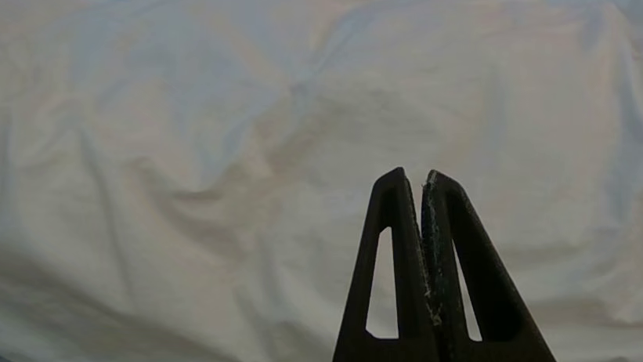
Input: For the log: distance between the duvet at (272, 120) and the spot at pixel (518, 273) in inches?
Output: 9.6 in
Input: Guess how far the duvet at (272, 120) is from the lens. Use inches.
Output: 17.8 in
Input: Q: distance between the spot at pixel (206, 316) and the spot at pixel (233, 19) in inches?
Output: 11.8 in
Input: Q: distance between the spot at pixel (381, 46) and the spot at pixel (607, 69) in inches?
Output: 8.1 in
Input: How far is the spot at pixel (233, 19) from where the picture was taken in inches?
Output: 21.4 in
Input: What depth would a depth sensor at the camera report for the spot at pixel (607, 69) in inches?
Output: 17.2 in
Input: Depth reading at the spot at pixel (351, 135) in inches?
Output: 17.1 in
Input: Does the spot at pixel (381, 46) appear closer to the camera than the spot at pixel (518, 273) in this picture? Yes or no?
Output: No
